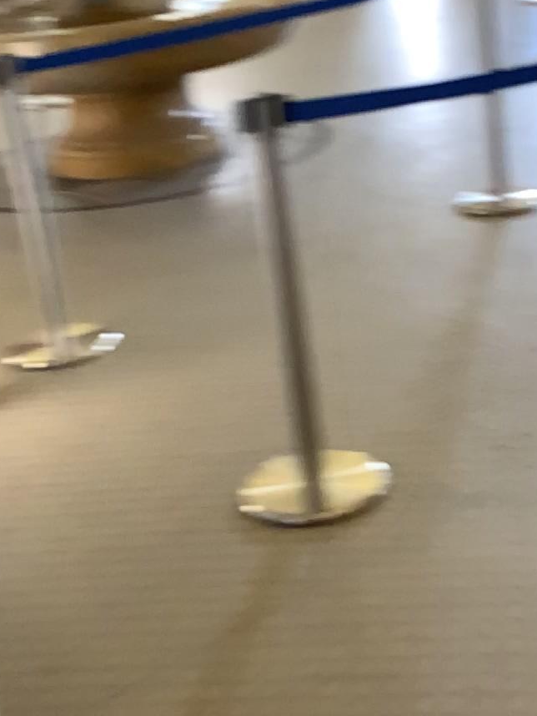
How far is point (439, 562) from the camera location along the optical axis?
2.82 m

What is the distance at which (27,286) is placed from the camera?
16.1ft

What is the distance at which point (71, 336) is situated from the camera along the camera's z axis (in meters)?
4.34

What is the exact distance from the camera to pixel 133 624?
109 inches

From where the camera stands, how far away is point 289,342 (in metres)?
2.89

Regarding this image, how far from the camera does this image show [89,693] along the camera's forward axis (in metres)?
2.56

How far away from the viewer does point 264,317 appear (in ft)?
14.4

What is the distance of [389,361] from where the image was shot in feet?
12.5

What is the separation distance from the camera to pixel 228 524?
3.09 metres
